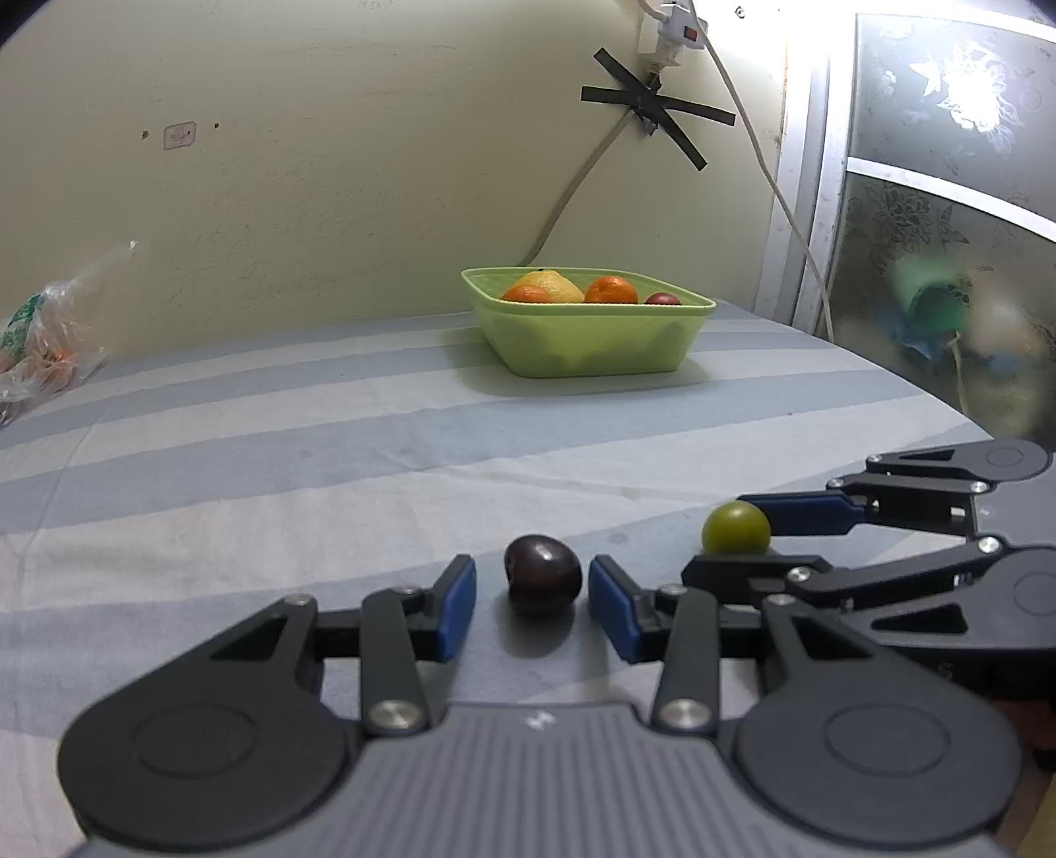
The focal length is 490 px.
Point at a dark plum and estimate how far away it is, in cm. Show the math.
Pixel: (542, 573)
Edge pixels: (537, 534), (551, 617)
Size in pixels = √((551 - 537)² + (617 - 534)²) = 84 px
Real size ≈ 2.7 cm
Distance = focal length · real size / size in pixels = 490 · 2.7 / 84 = 15.8 cm
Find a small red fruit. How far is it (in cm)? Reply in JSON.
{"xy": [662, 299], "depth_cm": 32.7}
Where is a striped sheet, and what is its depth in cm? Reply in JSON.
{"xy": [263, 462], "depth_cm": 22.1}
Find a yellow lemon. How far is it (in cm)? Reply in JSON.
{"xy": [551, 284], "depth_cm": 33.0}
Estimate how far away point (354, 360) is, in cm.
34.4
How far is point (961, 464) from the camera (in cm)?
13.7
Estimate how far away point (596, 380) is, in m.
0.326
